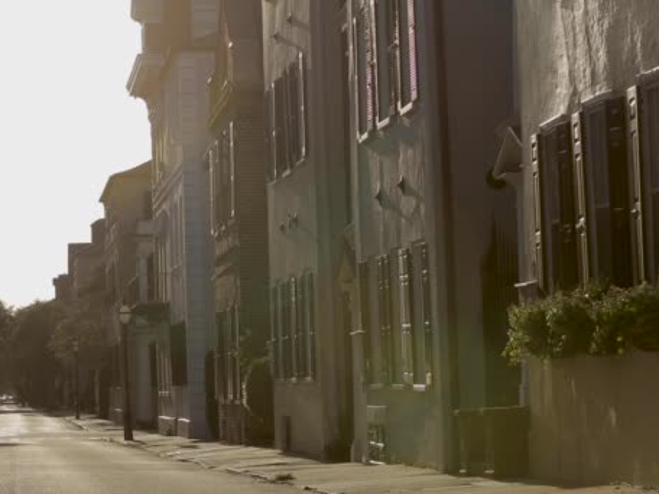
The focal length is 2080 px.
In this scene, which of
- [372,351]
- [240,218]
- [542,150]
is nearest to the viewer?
[542,150]

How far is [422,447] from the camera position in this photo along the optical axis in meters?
25.0

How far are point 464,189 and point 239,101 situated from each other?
2015cm

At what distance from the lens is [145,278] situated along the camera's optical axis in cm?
7350

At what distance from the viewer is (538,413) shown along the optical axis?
2055 centimetres

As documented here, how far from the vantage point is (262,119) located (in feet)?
143

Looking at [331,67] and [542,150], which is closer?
[542,150]

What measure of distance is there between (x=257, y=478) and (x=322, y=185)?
715 cm

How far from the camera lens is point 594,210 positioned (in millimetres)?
17629

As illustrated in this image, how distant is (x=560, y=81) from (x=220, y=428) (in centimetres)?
3082

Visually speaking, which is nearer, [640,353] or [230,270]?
[640,353]

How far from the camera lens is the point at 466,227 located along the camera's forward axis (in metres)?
23.6

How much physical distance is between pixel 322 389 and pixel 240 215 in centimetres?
1180

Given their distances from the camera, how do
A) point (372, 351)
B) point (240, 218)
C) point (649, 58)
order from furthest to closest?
point (240, 218) → point (372, 351) → point (649, 58)

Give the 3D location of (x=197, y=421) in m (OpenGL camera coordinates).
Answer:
(-3.39, -4.47, -53.25)

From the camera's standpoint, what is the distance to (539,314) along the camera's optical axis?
18.8 m

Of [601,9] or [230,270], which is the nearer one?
[601,9]

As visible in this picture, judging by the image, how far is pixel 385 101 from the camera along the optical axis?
1042 inches

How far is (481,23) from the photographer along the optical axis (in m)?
23.7

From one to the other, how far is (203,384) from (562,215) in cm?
3558

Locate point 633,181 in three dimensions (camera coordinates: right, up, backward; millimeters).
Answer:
(2443, 528, -16742)

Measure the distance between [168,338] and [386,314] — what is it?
32.9m

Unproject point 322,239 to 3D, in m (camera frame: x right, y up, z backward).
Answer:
(-0.10, 0.12, -32.47)
